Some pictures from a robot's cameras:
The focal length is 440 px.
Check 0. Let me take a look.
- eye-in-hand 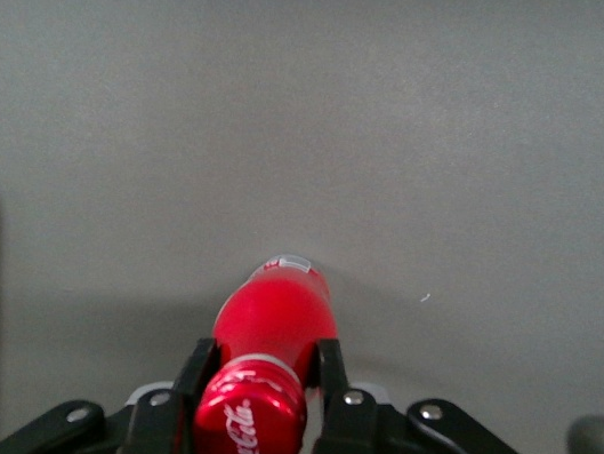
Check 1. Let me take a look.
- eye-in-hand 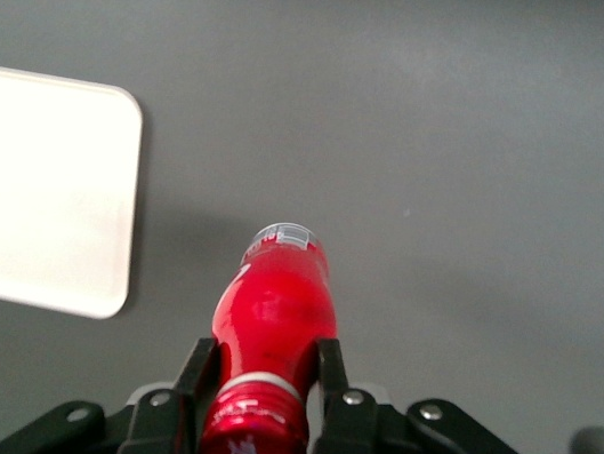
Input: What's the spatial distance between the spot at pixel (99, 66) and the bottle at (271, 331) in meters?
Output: ~0.433 m
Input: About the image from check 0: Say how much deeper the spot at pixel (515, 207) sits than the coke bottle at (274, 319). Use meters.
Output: ~0.136 m
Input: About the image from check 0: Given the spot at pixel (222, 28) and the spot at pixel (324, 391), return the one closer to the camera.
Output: the spot at pixel (324, 391)
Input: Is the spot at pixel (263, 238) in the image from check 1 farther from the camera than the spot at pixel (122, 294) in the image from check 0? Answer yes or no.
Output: no
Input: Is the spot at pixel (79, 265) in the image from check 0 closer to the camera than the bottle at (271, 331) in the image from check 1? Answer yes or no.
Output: no
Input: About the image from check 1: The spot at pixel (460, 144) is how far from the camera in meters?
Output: ~0.464 m
